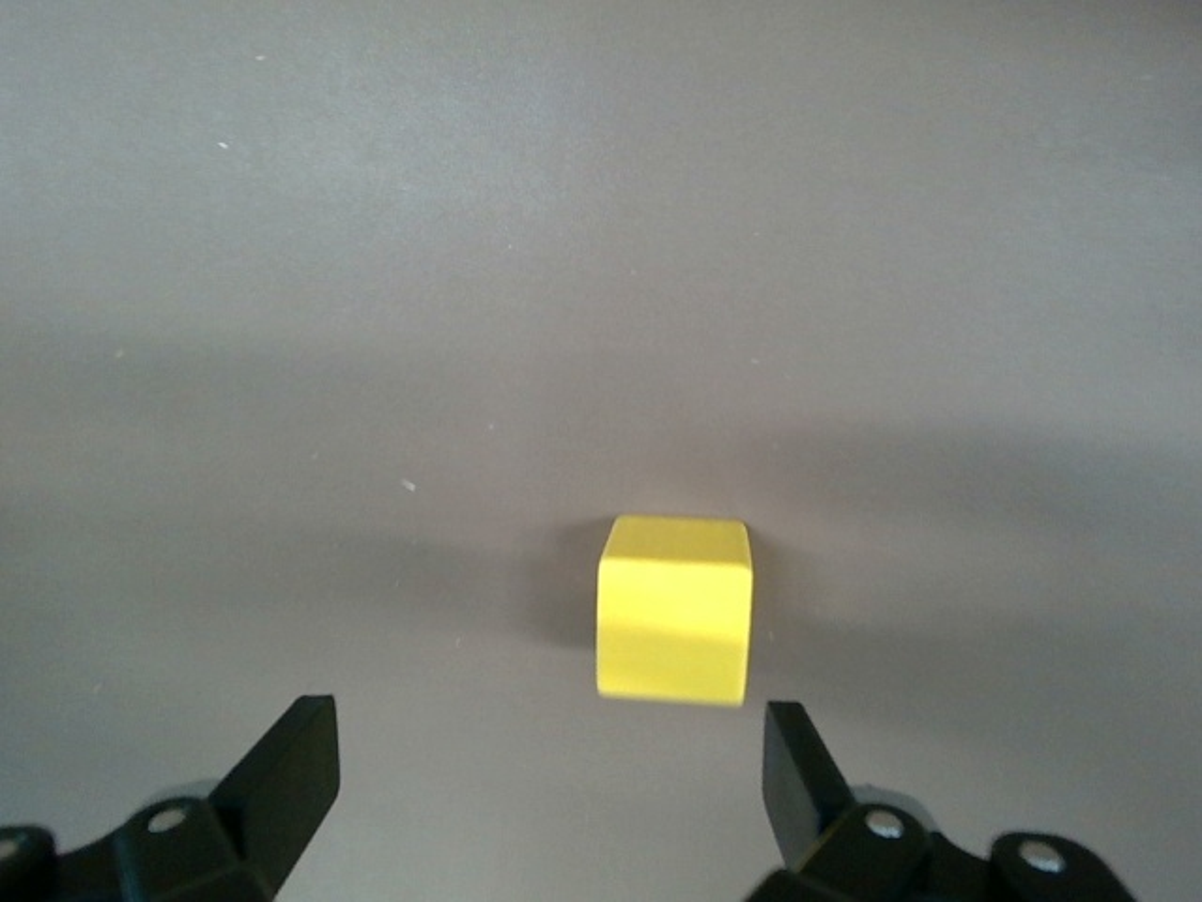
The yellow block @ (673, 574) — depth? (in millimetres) 232 mm.
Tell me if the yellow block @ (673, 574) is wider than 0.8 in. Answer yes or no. Yes.
